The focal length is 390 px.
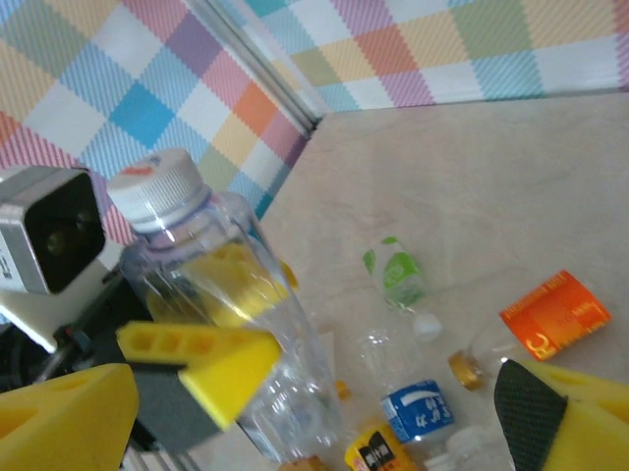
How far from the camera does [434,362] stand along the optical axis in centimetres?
45.6

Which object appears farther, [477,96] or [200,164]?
[200,164]

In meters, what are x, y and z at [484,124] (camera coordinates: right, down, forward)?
(0.270, -0.175, 0.595)

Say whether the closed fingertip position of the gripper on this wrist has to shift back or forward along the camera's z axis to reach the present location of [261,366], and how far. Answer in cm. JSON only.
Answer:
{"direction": "forward", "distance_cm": 6.3}

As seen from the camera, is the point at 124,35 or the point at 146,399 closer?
the point at 146,399

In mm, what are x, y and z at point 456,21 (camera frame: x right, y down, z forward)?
(202, -298, 527)

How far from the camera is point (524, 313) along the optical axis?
1.208 ft

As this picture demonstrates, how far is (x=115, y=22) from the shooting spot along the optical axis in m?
0.642

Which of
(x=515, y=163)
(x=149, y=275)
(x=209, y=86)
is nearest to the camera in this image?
(x=149, y=275)

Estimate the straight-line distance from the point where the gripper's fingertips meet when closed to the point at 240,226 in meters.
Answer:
0.074

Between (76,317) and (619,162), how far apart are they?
55.4cm

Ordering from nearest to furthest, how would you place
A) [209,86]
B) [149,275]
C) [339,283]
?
[149,275]
[339,283]
[209,86]

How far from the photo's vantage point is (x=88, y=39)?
2.034 feet

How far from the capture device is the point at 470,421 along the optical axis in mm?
401

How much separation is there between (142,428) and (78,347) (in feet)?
0.151

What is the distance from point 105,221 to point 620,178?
757mm

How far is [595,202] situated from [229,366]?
470mm

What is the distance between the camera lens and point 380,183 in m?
0.667

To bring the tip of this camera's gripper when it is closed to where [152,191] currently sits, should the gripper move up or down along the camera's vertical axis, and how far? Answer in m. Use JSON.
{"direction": "up", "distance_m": 0.050}

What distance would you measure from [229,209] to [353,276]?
46.6cm

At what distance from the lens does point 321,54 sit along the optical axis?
72.1 cm

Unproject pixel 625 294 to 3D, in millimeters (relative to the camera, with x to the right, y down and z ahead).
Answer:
(312, 57, 378)

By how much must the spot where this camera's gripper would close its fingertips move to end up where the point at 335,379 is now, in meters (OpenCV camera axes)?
(0.033, 0.158, 0.430)

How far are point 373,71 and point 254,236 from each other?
0.629 meters

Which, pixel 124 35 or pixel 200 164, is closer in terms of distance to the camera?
pixel 124 35

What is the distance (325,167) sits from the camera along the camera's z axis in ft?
2.582

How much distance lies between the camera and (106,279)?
0.666 feet
